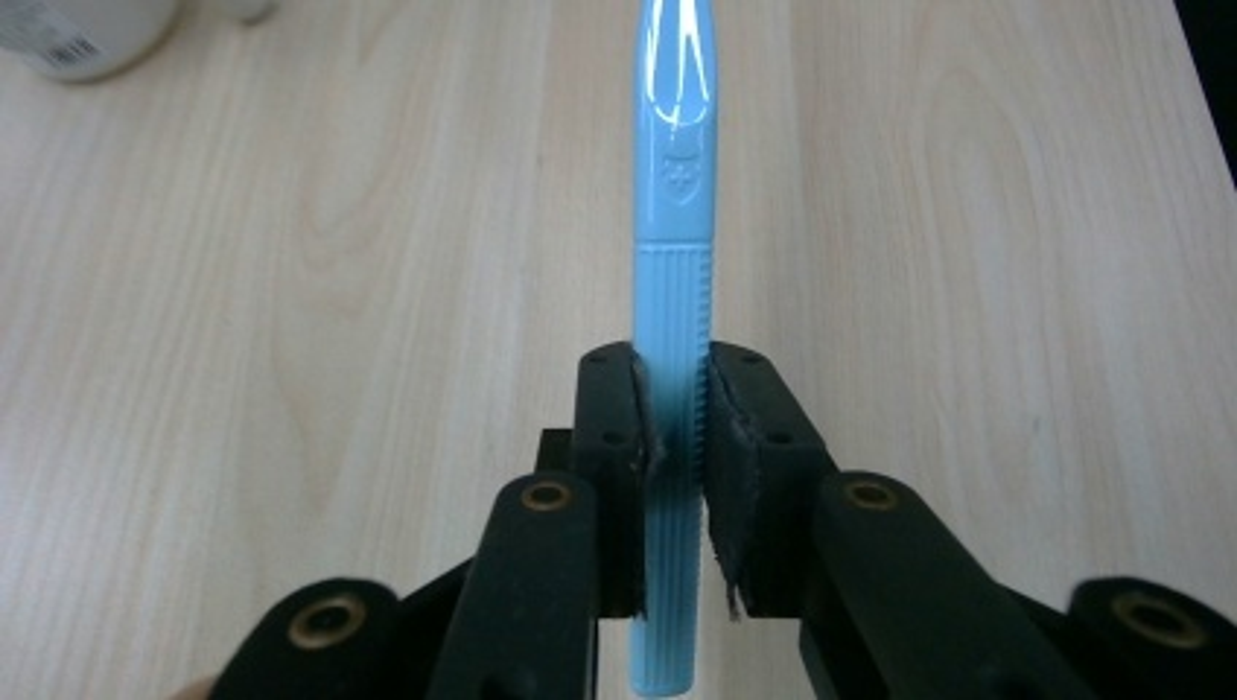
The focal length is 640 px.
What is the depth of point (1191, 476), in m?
0.145
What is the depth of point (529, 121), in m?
0.207
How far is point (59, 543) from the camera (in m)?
0.180
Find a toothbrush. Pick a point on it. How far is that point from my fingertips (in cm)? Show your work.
Where the fingertips would meet: at (672, 392), depth ≈ 11.4 cm
Toothbrush: at (672, 220), depth ≈ 8.4 cm
Forward = object depth - fingertip depth = 8.4 - 11.4 = -3.0 cm
Right of the fingertips ≈ -0.2 cm
Down from the fingertips ≈ -2.5 cm
Distance = √(forward² + right² + down²) = √((-3.0)² + (-0.2)² + (-2.5)²) = 3.9 cm
